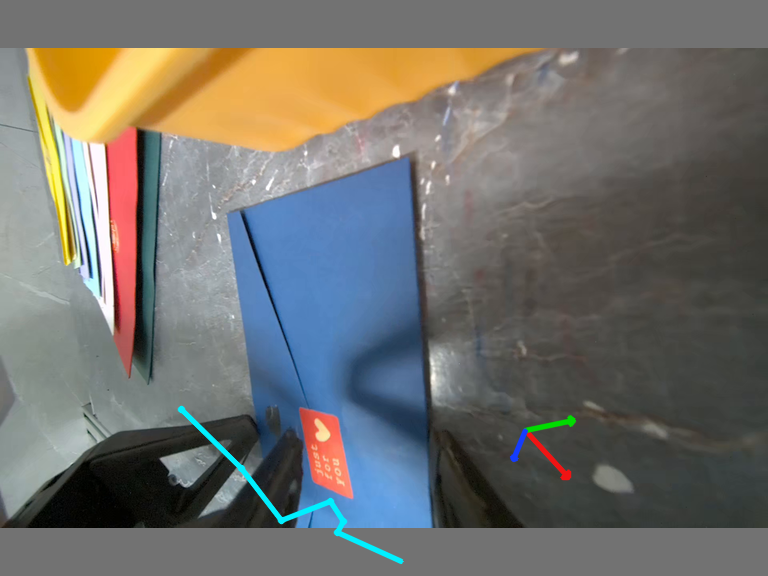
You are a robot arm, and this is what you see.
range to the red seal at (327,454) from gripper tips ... 46 mm
